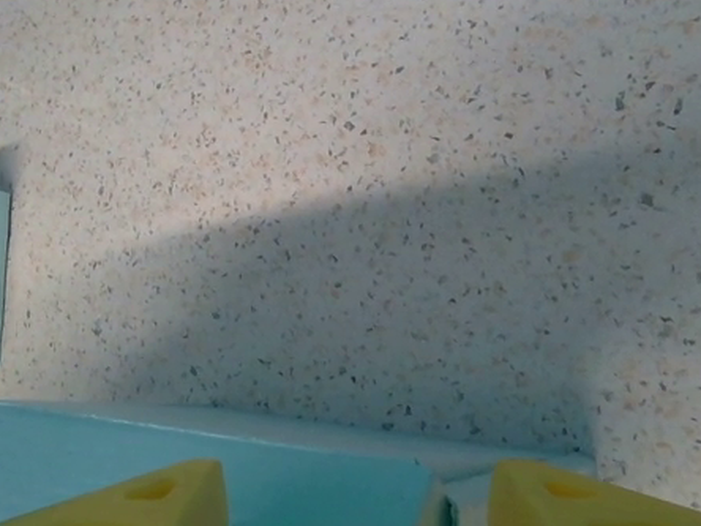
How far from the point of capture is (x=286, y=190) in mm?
253

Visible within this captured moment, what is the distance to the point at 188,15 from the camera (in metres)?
0.302

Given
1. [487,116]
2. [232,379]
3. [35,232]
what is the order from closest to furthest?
[487,116] < [232,379] < [35,232]

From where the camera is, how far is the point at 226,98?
11.01 inches

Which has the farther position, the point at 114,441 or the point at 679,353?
the point at 679,353

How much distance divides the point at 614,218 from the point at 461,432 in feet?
0.268

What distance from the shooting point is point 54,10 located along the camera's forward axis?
1.219 ft

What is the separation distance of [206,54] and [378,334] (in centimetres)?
16.2

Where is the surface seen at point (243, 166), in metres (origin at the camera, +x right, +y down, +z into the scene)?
(-0.046, -0.042, 0.268)

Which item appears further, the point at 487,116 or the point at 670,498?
the point at 487,116

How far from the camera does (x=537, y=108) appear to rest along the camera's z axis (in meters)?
0.201

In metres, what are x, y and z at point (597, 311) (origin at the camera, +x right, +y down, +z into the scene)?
(0.073, 0.014, 0.182)

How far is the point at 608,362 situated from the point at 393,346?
0.233 ft

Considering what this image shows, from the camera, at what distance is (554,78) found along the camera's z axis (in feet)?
0.652

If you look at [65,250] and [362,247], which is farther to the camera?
[65,250]

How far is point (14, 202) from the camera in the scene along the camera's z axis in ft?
1.205

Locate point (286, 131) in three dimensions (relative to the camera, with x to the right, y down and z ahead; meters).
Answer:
(-0.027, -0.055, 0.258)

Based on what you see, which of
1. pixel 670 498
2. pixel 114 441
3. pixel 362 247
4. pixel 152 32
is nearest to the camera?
pixel 114 441

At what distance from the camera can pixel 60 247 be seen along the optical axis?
13.18 inches

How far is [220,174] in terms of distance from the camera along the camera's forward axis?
27.5 cm

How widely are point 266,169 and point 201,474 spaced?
19.0 centimetres

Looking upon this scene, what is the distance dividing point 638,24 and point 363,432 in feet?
0.513

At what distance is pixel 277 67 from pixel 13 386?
9.15 inches
